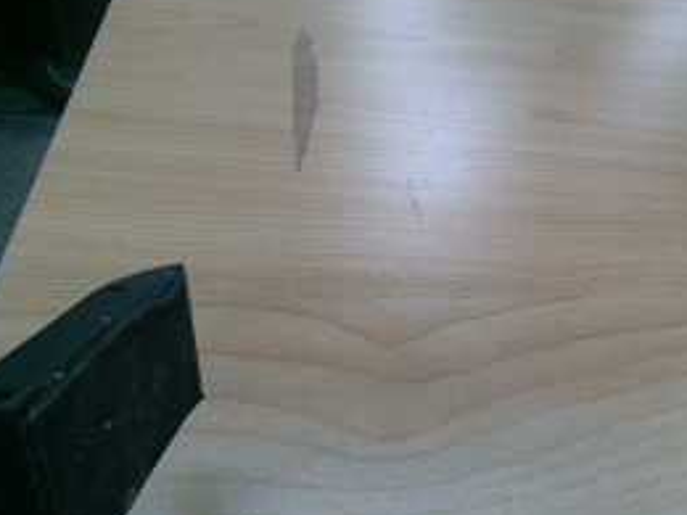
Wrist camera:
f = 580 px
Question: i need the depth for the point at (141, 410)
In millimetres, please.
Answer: 79

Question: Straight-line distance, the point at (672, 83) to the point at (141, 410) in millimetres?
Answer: 268

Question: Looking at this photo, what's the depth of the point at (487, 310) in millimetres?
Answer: 150

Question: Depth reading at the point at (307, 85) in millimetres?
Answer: 218

